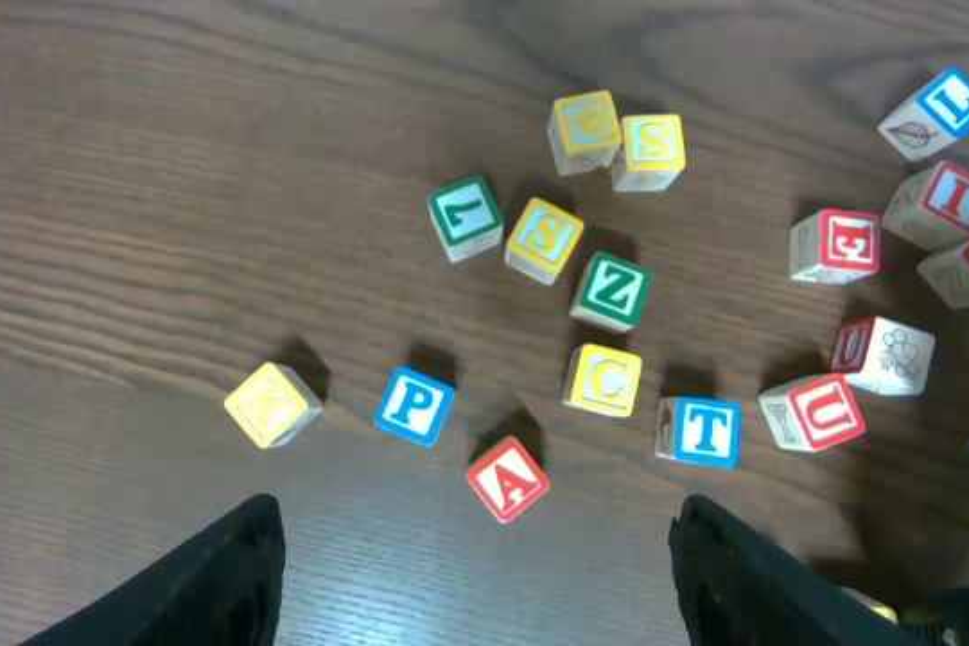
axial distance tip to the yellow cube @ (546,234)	8.3 inches
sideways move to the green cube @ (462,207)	left 0.2 inches
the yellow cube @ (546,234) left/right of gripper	right
